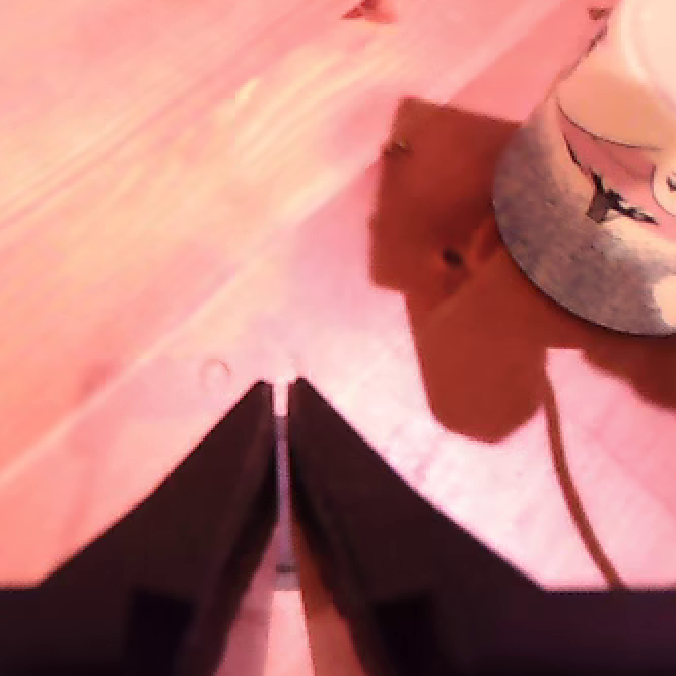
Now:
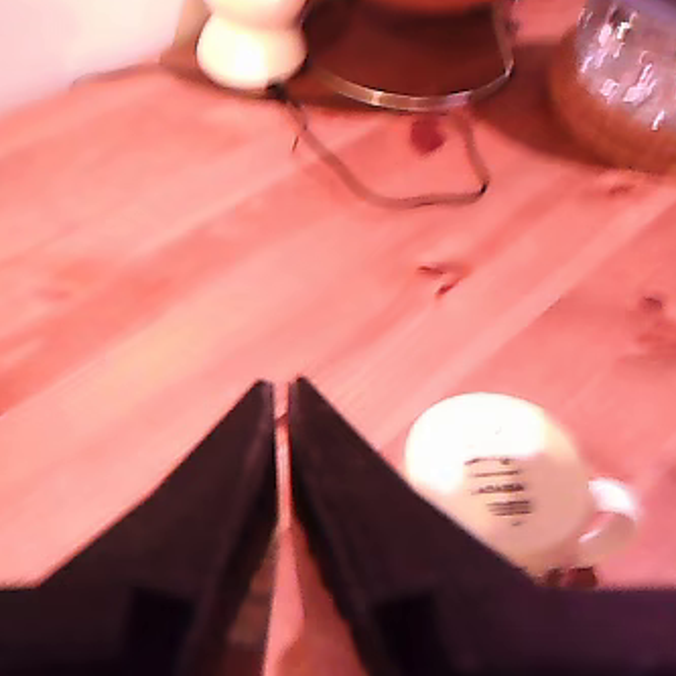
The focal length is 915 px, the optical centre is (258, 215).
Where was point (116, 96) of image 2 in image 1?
out of view
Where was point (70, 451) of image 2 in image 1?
[58, 29]
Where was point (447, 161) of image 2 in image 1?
out of view
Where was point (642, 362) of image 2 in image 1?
out of view
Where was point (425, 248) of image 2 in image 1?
out of view
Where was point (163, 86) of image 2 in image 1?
out of view
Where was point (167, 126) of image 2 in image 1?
out of view
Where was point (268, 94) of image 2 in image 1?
out of view
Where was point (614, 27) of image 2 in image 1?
out of view
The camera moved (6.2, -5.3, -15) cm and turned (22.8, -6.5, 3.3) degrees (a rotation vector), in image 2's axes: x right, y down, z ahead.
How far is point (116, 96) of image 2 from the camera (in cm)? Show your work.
Same point in image 1: out of view, so can't triangulate
Depth by eye ≈ 69.7 cm
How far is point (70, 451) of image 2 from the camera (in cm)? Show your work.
Same point in image 1: (58, 29)
Lens distortion: small
Corrected for the turn = (58, 29) rotated by (-22.8, 6.5, -3.3) degrees = (166, 407)
Shift in x = 166 − 70 = 96 px
Pixels from centre = 166 − 258 = -92 px
Depth = (focal length × move right − pixels from centre × move ahead) ÷ shift = (915 × 6.2 − (-92) × (-15)) ÷ 96 = (5673 − 1380) ÷ 96 = 4293 ÷ 96 = 44.7 cm
